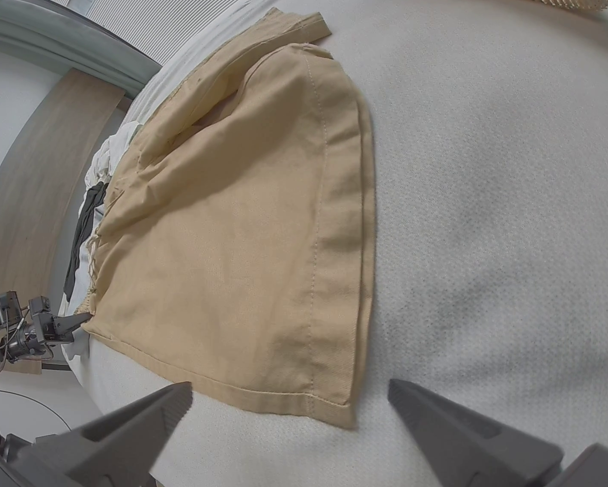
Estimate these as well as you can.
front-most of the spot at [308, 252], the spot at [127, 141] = the spot at [308, 252]
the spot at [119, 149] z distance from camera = 43.1 centimeters
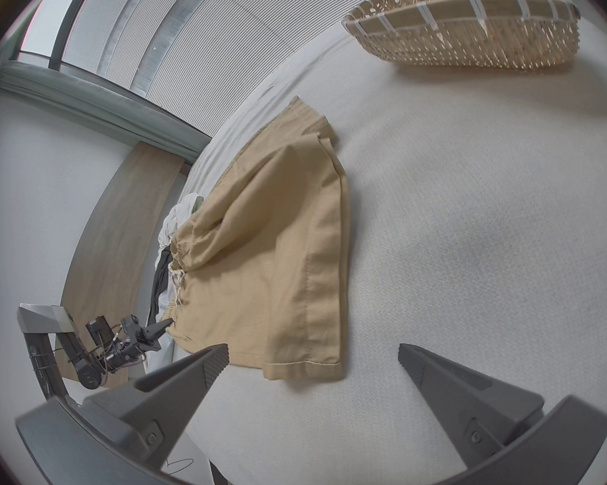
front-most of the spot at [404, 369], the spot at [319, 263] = the spot at [404, 369]
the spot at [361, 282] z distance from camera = 11.4 centimeters
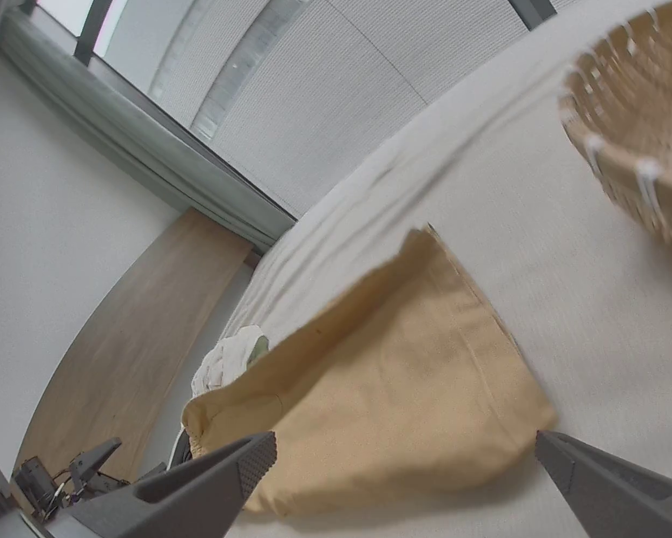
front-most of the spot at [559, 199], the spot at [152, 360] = the spot at [559, 199]
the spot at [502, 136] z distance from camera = 30.0 centimeters
